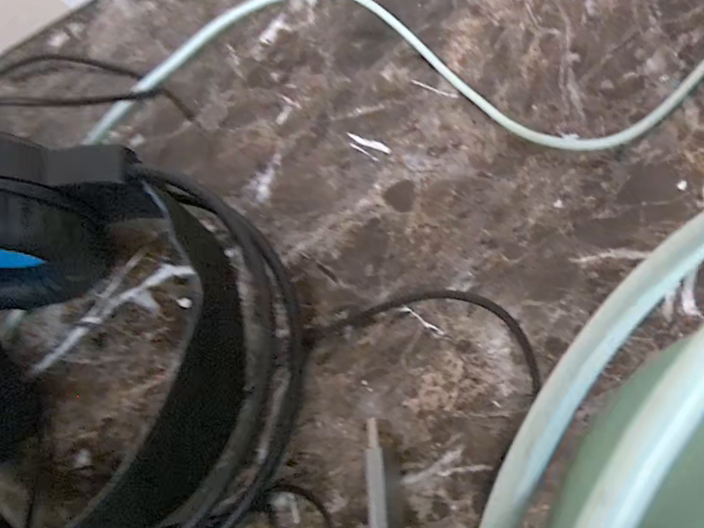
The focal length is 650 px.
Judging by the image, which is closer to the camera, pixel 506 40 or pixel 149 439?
pixel 149 439

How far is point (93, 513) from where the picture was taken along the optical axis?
0.921ft

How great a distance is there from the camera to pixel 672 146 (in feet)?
0.858

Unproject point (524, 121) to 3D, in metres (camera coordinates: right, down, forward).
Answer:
(0.082, -0.064, 0.302)

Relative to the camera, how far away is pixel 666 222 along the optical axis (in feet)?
0.825

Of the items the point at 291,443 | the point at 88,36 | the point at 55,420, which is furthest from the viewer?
the point at 88,36

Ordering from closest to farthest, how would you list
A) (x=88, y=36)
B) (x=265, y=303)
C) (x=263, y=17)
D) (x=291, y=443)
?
(x=291, y=443) < (x=265, y=303) < (x=263, y=17) < (x=88, y=36)

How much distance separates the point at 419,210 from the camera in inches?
12.33

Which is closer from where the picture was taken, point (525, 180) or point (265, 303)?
point (525, 180)

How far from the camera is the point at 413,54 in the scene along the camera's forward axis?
1.137 feet

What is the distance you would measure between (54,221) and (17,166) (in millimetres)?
25

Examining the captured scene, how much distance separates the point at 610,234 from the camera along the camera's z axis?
0.263 m

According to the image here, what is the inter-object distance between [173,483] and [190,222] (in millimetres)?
106

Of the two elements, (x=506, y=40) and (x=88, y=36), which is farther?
(x=88, y=36)

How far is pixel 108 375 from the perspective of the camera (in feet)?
1.209

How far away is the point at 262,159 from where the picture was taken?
0.370 meters

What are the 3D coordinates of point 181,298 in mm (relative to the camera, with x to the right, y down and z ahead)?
(-80, 17, 363)

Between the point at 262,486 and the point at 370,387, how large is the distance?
5.9 centimetres

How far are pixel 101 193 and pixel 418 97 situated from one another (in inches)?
5.94

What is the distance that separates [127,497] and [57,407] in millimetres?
110

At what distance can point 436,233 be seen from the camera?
30.5 centimetres

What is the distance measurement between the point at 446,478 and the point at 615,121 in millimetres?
166

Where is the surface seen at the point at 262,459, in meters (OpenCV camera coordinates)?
(-0.036, 0.082, 0.309)
